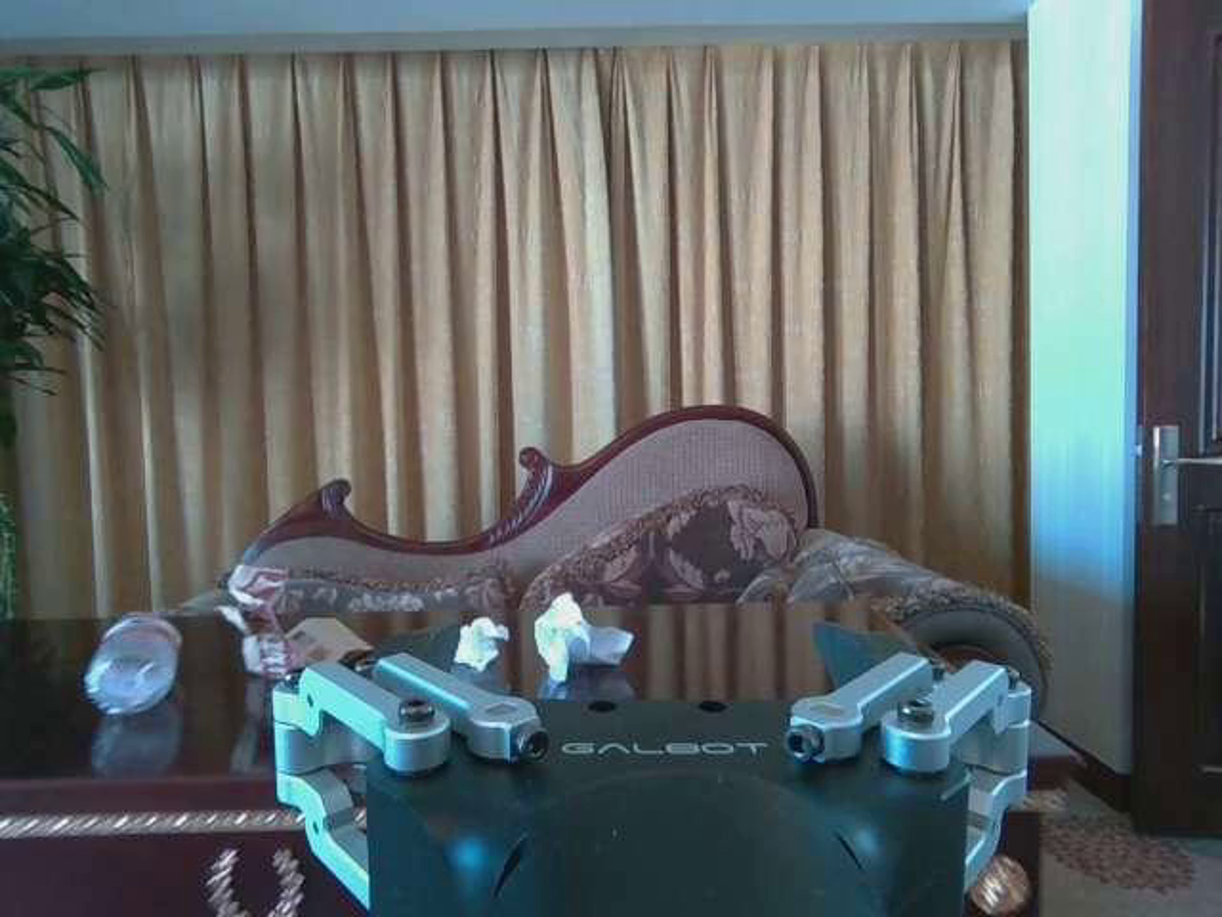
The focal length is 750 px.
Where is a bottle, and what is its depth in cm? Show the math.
Pixel: (130, 665)
Endpoints: (97, 647), (171, 684)
Span in the image = √((171 - 97)² + (684 - 647)²) = 83 px
Real span ≈ 6.7 cm
Distance = focal length × real span / span in the image = 750 × 6.7 / 83 = 60.5 cm
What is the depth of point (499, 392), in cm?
265.6
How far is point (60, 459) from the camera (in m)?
2.634
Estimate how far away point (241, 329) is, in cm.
263.5
